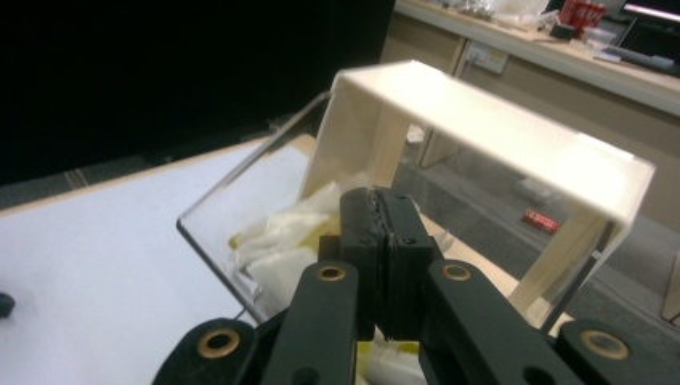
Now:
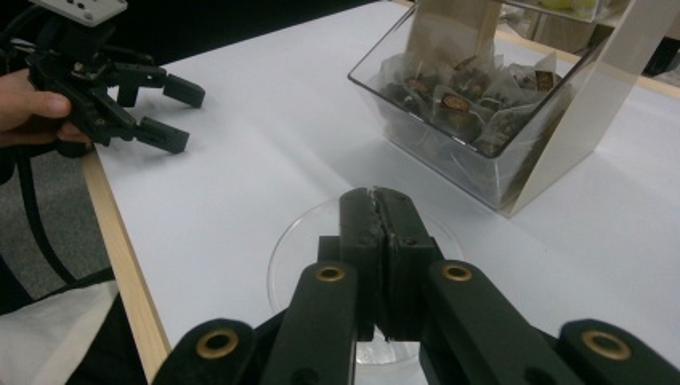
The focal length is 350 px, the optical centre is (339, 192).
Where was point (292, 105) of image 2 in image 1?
[138, 314]
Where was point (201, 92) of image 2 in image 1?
[9, 304]
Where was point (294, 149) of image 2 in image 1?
out of view
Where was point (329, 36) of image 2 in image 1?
[209, 189]
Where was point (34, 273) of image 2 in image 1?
out of view
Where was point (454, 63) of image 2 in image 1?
hidden
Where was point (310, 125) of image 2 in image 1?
[151, 357]
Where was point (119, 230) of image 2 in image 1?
out of view
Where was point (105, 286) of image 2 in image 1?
out of view
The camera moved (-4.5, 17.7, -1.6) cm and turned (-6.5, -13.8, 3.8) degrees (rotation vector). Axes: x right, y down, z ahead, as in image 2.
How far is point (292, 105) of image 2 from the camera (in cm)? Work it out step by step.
In image 1: (138, 314)
Lens distortion: small
Without the rotation = (138, 314) rotated by (6.5, 13.8, -3.8) degrees = (248, 270)
Disparity in y = 270 − 105 = 165 px
Pixels from centre = 270 − 192 = 78 px
Depth = (focal length × move down − pixels from centre × move ahead) / disparity = (350 × 17.7 − 78 × (-1.6)) / 165 = (6195 − (-124.8)) / 165 = 6319.8 / 165 = 38.3 cm
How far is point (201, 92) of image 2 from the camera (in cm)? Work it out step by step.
In image 1: (9, 304)
Lens distortion: small
Without the rotation = (9, 304) rotated by (6.5, 13.8, -3.8) degrees = (152, 262)
Disparity in y = 262 − 92 = 170 px
Pixels from centre = 262 − 192 = 70 px
Depth = (focal length × move down − pixels from centre × move ahead) / disparity = (350 × 17.7 − 70 × (-1.6)) / 170 = (6195 − (-112)) / 170 = 6307 / 170 = 37.1 cm
